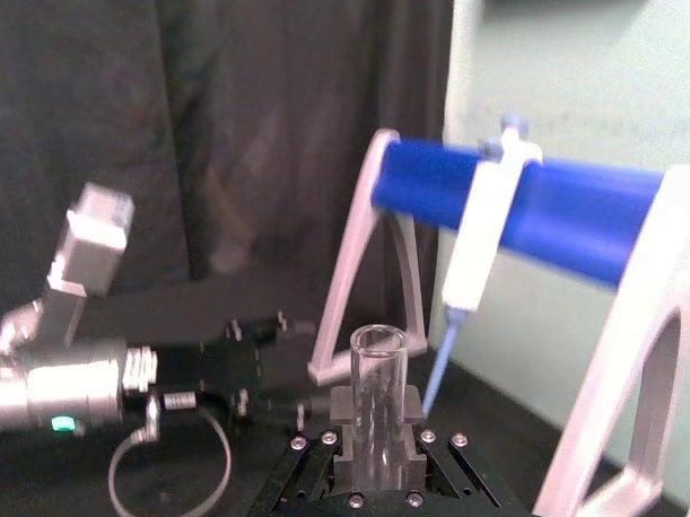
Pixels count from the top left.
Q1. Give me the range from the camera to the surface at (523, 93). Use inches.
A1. Somewhere near 28.9 in.

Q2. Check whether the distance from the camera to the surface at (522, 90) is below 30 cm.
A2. No.

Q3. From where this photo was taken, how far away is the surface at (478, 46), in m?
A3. About 0.782 m.

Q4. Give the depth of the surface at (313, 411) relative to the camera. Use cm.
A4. Roughly 33.1 cm from the viewpoint.

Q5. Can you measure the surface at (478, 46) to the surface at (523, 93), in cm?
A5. They're about 12.6 cm apart.

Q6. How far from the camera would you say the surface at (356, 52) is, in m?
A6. Approximately 0.747 m.

